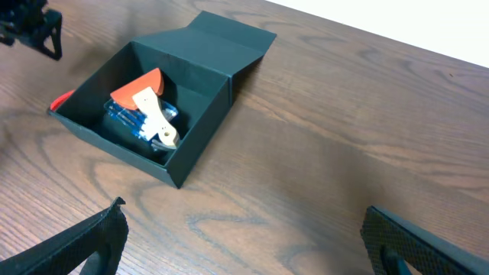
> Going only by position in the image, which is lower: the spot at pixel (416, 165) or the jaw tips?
The jaw tips.
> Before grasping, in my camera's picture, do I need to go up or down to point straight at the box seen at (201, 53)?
Up.
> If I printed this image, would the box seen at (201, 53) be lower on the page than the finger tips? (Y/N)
N.
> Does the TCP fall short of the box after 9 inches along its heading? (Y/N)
Y.
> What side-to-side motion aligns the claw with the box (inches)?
Left by 3.1 inches.
